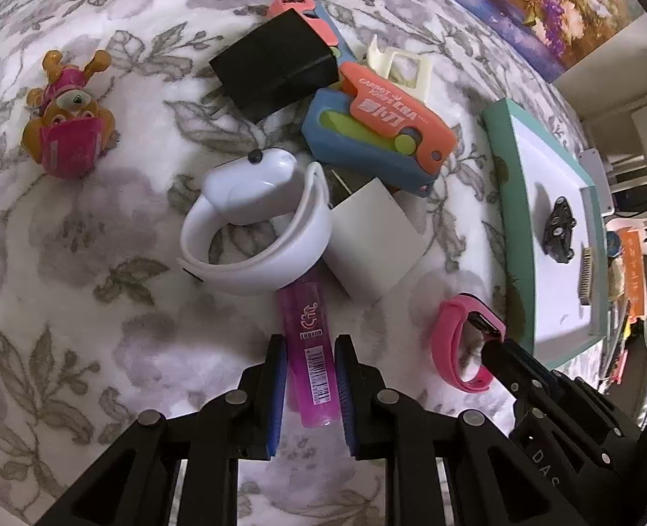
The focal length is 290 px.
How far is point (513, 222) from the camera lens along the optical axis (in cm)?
18.1

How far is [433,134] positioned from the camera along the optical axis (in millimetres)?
117

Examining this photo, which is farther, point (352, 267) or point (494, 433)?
point (352, 267)

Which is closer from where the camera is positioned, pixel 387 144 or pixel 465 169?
pixel 387 144

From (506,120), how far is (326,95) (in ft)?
0.54

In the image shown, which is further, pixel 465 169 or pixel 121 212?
pixel 465 169

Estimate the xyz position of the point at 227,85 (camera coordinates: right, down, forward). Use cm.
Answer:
(-4.3, -8.2, 10.8)

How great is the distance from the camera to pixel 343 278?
0.12m

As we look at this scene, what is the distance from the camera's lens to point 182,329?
4.35 inches

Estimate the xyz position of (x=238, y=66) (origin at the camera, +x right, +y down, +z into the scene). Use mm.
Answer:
(-38, -92, 105)

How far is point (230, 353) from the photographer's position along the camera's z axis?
117mm

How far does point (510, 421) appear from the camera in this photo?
0.612 ft

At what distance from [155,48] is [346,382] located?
0.20 meters

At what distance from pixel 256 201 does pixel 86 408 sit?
127 millimetres

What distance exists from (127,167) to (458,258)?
0.643 feet

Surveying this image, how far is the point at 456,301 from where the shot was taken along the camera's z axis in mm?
144

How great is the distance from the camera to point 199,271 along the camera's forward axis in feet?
0.29
